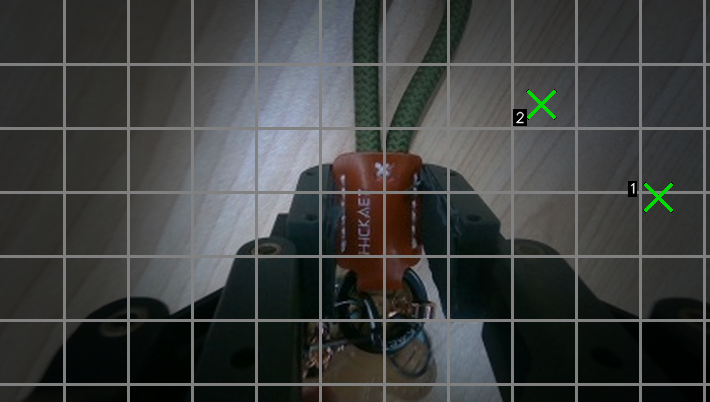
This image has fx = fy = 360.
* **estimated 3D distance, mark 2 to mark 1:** 4.8 cm.
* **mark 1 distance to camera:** 11.4 cm.
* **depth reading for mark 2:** 11.2 cm.
